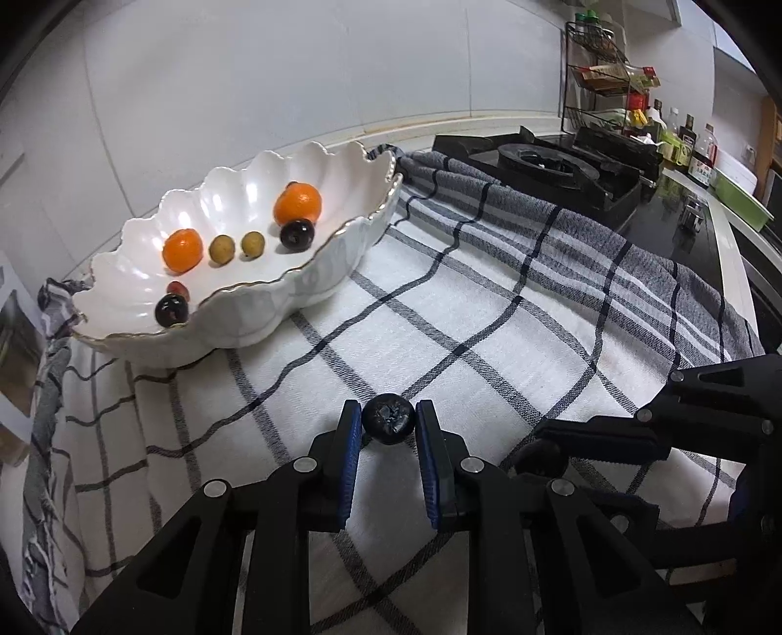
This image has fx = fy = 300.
In a left-to-right mirrored copy of this picture, which half holds the part of the white scalloped bowl at [240, 301]: left or right?
Answer: right
If the hand sits mid-frame, which side of it, left or right, has less room to spare because of the white scalloped bowl at [240, 301]?
Answer: left
